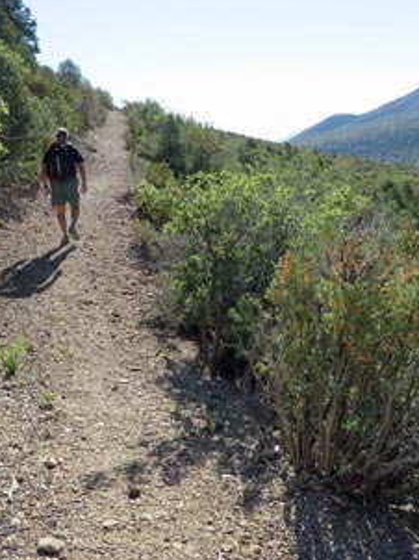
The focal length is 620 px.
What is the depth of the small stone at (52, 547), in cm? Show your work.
Edges: (36, 546), (65, 546)
True span: about 14.2 cm
Span in the image = 65 - 36 = 29 px
Distance from the camera = focal length * true span / span in the image = 620 * 14.2 / 29 = 303.6 cm
